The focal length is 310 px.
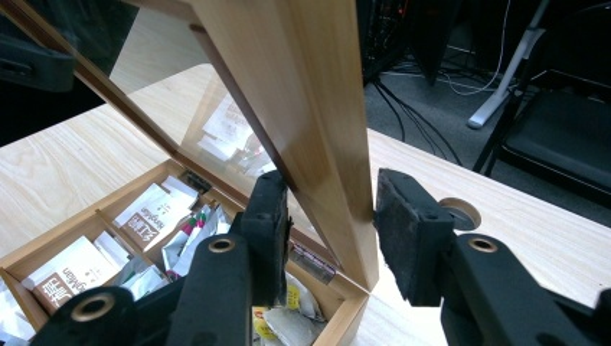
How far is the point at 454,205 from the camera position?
1.259 feet

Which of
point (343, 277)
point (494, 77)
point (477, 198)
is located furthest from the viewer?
point (494, 77)

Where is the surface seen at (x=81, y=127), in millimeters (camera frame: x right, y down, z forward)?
(-342, -69, 476)

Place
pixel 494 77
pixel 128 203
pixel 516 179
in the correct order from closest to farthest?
pixel 128 203
pixel 516 179
pixel 494 77

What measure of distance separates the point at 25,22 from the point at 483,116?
1782 mm

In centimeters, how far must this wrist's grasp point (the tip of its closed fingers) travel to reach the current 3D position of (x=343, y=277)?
13.2

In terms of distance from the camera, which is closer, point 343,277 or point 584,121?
point 343,277

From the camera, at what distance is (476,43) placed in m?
1.885

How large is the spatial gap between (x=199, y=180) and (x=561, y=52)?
0.782m

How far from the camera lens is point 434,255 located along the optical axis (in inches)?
2.94

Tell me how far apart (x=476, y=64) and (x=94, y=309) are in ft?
7.557

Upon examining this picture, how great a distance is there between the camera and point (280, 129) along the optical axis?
7.7 centimetres

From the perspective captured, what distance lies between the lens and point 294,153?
8.2 cm

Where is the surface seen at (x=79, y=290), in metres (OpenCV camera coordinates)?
(-0.173, 0.091, 0.239)

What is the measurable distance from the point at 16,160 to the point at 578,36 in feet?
3.252

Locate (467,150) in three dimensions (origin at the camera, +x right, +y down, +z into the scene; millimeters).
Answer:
(752, -101, 1440)

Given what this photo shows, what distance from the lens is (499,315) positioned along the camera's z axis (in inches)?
1.96

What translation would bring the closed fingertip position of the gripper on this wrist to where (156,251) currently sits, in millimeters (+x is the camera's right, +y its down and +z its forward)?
(-123, 54, 127)

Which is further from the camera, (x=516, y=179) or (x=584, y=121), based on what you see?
(x=516, y=179)

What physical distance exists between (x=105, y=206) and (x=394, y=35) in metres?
2.116

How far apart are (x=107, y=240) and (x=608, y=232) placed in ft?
1.695

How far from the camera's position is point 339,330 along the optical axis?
197 mm

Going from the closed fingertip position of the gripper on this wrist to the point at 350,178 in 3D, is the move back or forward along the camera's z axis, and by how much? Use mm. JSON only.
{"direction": "back", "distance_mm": 29}

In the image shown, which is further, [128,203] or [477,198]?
[477,198]

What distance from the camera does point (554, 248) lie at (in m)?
0.331

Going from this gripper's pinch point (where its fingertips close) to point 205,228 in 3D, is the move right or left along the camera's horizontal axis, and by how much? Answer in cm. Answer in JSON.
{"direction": "left", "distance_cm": 8.5}

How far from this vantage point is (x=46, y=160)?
1.376ft
